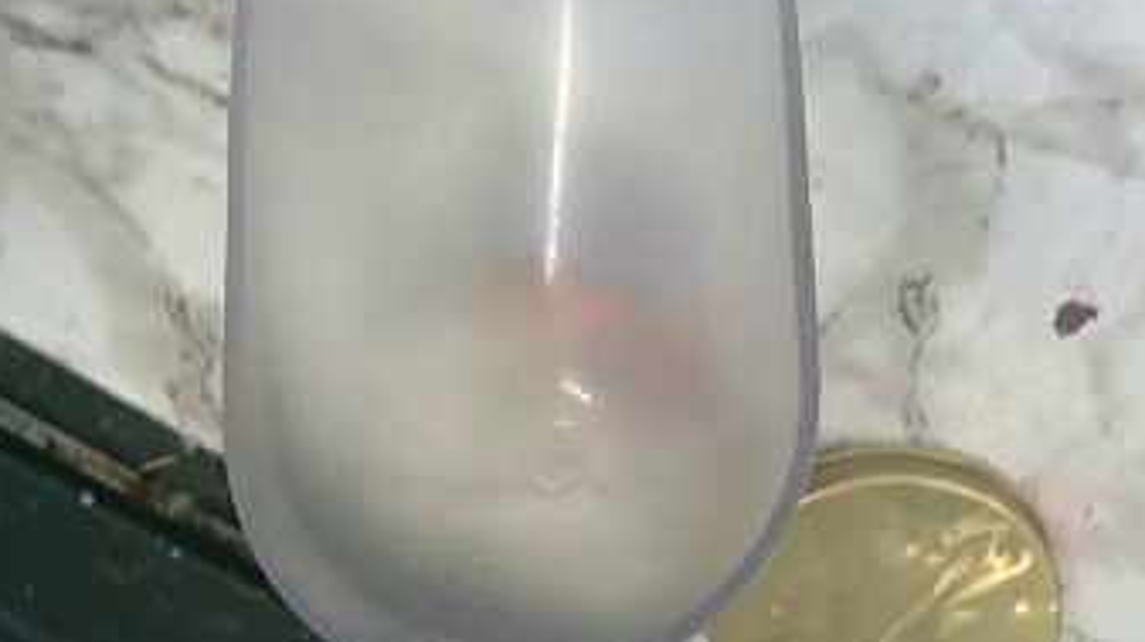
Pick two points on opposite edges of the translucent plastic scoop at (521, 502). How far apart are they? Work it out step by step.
Real size ≈ 5.3 cm
Edges: (239, 502), (789, 502)
Size in the image = 789 - 239 = 550 px
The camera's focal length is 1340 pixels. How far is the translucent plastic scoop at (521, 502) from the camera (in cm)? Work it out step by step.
Distance = focal length · real size / size in the image = 1340 · 5.3 / 550 = 12.9 cm
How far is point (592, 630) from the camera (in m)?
0.120
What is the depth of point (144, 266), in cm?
29.5
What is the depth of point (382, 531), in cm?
12.4
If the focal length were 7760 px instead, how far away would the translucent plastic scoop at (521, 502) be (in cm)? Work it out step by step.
Distance = focal length · real size / size in the image = 7760 · 5.3 / 550 = 74.8 cm
